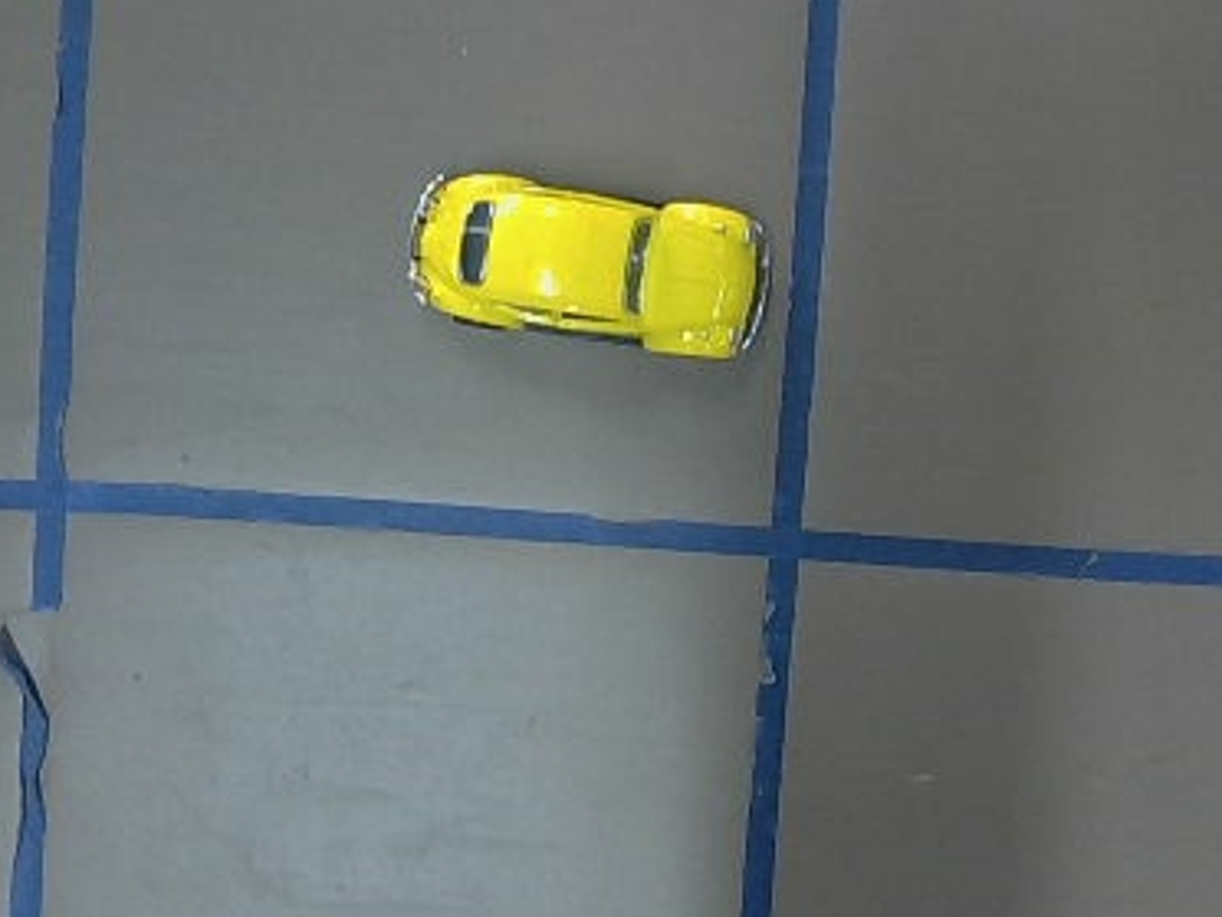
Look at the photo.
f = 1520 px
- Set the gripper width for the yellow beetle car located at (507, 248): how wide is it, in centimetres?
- 4.4 cm
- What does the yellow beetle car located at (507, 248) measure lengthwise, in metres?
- 0.116 m
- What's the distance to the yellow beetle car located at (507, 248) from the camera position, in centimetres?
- 47.5 cm
